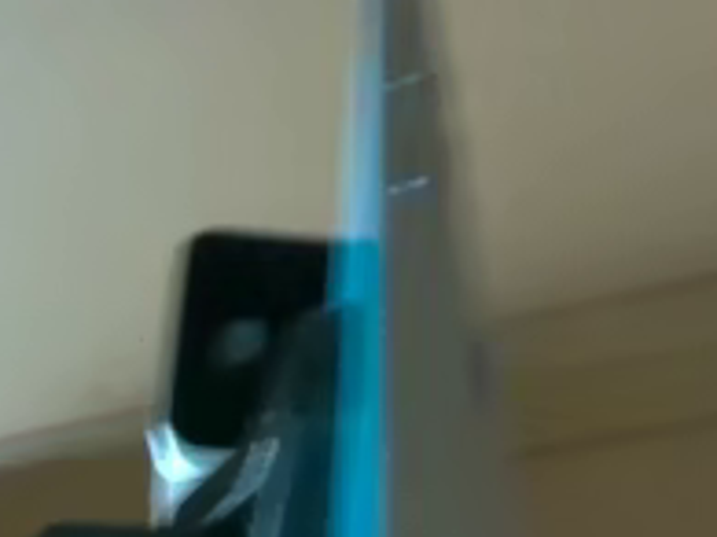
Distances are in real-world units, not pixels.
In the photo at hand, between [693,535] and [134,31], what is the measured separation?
0.521m

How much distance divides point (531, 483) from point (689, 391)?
13.6 centimetres

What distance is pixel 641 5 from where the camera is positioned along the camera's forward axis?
624mm

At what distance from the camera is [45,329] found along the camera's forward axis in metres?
0.832

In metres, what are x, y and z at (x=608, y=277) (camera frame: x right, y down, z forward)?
(0.188, 0.007, 0.882)

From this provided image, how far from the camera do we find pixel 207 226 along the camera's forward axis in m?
0.749

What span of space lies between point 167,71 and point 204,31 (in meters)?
0.034

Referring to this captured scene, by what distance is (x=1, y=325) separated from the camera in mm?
824

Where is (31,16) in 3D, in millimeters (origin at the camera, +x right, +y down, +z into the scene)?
(-153, -119, 574)

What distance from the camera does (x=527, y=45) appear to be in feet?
2.096

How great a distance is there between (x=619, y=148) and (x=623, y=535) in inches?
11.32

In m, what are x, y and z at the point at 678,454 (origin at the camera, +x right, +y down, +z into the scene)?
(0.234, 0.136, 0.856)

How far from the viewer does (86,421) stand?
38.24 inches

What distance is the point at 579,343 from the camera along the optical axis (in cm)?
90.2

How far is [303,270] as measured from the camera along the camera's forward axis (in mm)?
219

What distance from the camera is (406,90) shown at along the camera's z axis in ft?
0.437

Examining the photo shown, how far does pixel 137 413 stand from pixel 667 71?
51.5cm
